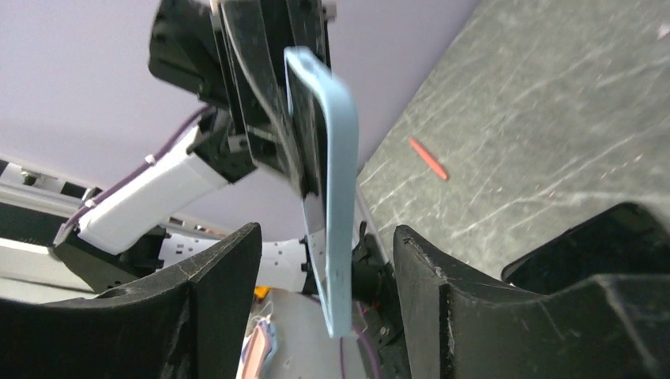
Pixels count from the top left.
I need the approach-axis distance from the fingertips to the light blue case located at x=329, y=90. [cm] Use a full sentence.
The along-axis distance from the fingertips to the light blue case located at x=329, y=90 works out to 2.1 centimetres.
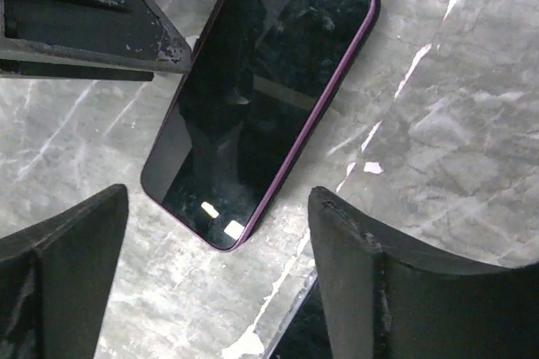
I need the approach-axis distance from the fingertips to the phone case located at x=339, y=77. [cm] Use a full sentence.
The along-axis distance from the fingertips to the phone case located at x=339, y=77 works out to 5.9 centimetres.
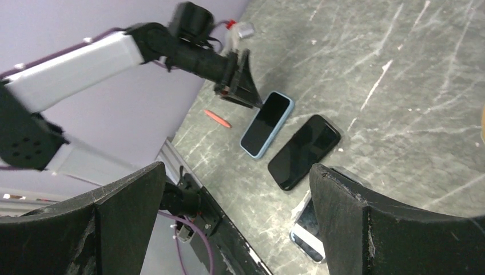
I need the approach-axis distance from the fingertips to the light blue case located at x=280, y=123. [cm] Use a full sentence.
The along-axis distance from the fingertips to the light blue case located at x=280, y=123 works out to 28.5 centimetres.
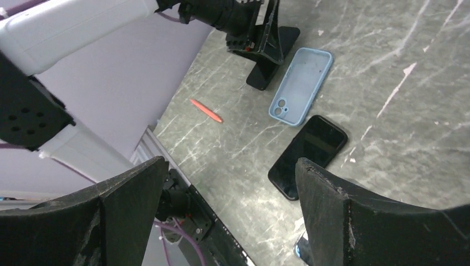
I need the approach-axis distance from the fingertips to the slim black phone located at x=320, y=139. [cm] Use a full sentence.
The along-axis distance from the fingertips to the slim black phone located at x=320, y=139 works out to 17.5 centimetres.
